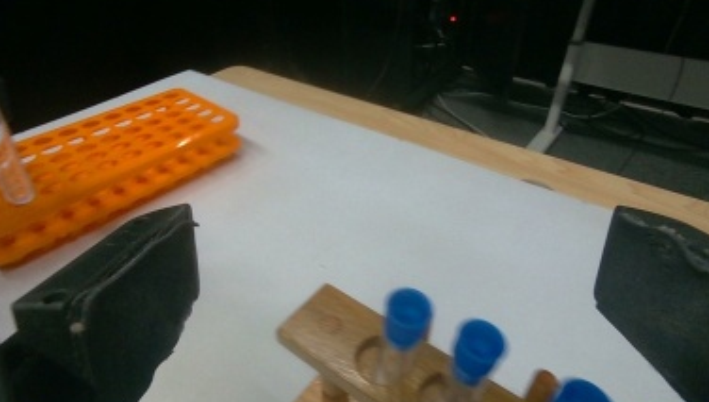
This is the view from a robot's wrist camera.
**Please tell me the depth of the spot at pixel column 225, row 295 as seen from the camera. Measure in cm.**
30.3 centimetres

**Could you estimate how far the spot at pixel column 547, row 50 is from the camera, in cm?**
193.3 centimetres

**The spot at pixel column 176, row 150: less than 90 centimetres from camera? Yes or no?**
yes

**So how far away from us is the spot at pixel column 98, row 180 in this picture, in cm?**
34.1 centimetres

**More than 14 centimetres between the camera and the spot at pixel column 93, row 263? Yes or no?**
no

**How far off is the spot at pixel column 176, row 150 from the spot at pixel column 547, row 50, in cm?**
200.7 centimetres

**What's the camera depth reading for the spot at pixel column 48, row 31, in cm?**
97.2 centimetres

